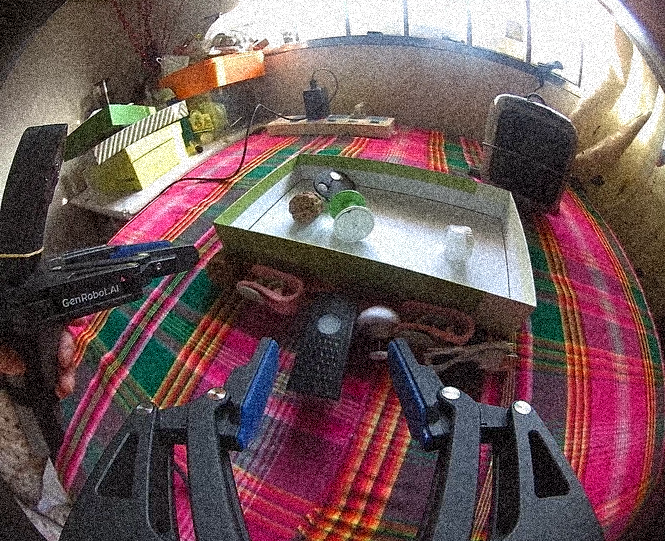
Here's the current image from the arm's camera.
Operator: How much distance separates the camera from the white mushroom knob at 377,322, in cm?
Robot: 13.8 cm
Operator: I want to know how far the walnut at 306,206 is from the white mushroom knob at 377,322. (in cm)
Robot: 12.5 cm
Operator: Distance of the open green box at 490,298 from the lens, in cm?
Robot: 12.7 cm
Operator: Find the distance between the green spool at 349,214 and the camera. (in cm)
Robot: 19.1 cm
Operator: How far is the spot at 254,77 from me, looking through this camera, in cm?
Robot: 46.6 cm
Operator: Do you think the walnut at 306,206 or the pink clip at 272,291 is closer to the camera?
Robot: The pink clip
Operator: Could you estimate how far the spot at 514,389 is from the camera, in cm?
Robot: 11.8 cm
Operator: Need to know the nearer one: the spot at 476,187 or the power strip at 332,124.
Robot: The spot at 476,187
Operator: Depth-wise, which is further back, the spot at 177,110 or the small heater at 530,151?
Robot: The spot at 177,110
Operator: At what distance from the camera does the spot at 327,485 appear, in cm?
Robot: 9.8 cm
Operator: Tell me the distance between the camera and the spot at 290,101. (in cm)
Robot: 55.3 cm
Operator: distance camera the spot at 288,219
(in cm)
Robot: 23.9 cm
